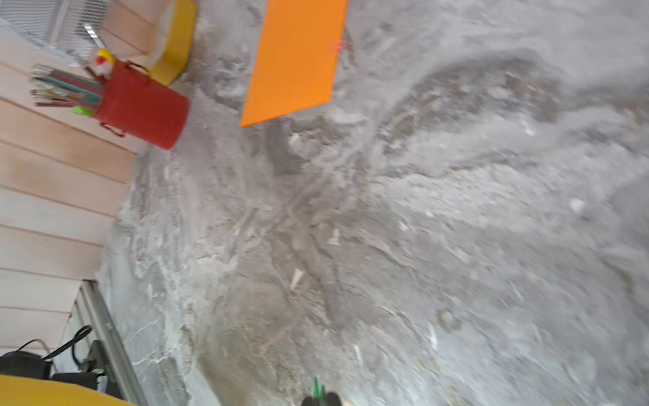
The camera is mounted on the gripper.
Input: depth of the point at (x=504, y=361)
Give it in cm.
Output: Close to 17.2 centimetres.
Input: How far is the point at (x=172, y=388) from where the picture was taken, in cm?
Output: Approximately 37.5 centimetres.
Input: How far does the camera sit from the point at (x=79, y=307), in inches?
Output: Around 27.0 inches.
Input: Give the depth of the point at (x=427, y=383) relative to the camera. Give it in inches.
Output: Close to 7.7 inches.
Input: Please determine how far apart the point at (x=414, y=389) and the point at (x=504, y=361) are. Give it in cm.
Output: approx 5.5 centimetres
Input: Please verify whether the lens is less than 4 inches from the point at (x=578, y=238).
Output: no
